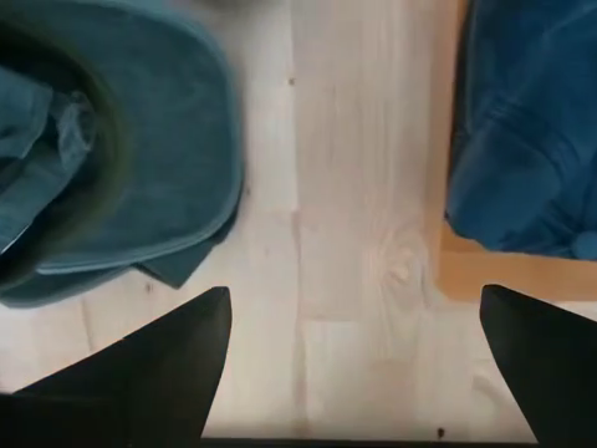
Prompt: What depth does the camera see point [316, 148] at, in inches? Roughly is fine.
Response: Roughly 11 inches

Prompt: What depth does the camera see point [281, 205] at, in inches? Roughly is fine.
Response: Roughly 12 inches

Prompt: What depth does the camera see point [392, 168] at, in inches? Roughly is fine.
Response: Roughly 11 inches

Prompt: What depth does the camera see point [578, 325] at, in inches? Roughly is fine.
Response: Roughly 3 inches

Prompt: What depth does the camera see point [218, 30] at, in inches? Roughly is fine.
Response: Roughly 11 inches

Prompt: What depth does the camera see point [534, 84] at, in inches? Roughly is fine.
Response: Roughly 8 inches

